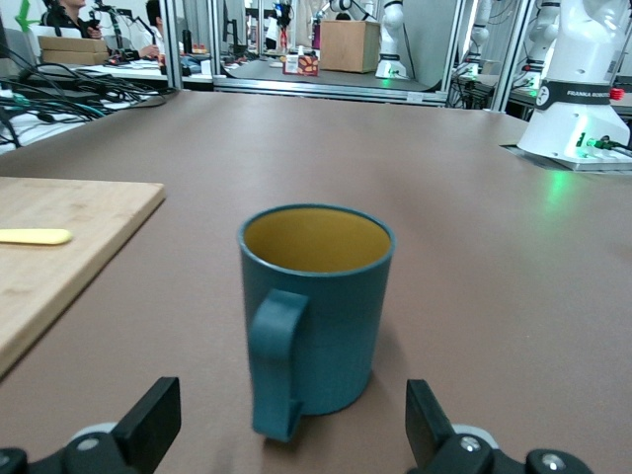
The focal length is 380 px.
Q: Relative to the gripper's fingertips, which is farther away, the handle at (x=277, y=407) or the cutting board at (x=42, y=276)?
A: the cutting board
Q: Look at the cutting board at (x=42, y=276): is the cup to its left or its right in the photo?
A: right
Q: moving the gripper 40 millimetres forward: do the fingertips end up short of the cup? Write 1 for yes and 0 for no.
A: 1
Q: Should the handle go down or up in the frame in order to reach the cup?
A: up
